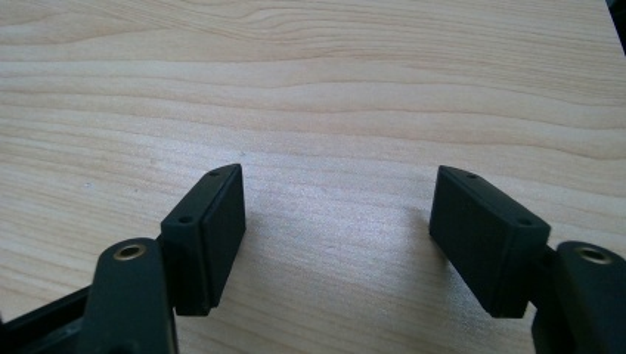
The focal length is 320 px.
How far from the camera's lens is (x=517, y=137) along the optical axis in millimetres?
128

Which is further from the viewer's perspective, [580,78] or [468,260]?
[580,78]

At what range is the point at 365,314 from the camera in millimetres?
96

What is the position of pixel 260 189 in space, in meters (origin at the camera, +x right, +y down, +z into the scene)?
(-0.019, 0.005, 0.115)

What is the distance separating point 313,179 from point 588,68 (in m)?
0.140

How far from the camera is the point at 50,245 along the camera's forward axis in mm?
105

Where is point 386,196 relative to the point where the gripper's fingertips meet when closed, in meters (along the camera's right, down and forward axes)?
(0.017, 0.001, 0.003)

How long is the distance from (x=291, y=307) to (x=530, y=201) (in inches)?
3.63

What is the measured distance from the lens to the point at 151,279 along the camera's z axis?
0.055 meters

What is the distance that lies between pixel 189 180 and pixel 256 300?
0.162 ft

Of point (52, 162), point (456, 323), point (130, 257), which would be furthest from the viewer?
point (52, 162)

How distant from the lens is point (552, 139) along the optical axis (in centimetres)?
12.8

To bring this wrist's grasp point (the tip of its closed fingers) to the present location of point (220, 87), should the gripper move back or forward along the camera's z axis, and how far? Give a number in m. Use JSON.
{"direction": "forward", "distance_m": 0.026}

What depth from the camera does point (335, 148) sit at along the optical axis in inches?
4.89

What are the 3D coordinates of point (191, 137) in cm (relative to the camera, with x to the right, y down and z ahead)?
(-4.7, -1.5, 12.6)

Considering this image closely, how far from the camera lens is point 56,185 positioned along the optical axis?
0.115 meters

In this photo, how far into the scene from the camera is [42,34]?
0.152 meters

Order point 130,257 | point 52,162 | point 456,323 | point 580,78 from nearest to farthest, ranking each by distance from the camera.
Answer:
point 130,257
point 456,323
point 52,162
point 580,78

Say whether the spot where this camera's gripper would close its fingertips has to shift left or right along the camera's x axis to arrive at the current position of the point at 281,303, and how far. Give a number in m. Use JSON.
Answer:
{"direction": "left", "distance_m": 0.018}

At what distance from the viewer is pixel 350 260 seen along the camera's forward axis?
104 mm

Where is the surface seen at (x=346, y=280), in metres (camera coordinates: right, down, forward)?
(0.011, 0.033, 0.101)

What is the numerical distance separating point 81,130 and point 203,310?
0.101 m

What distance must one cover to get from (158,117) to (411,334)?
4.77 inches

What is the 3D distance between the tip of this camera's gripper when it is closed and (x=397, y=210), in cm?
2.2

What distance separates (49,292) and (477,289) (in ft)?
0.399

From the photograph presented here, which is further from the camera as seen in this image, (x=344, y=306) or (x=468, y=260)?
(x=344, y=306)
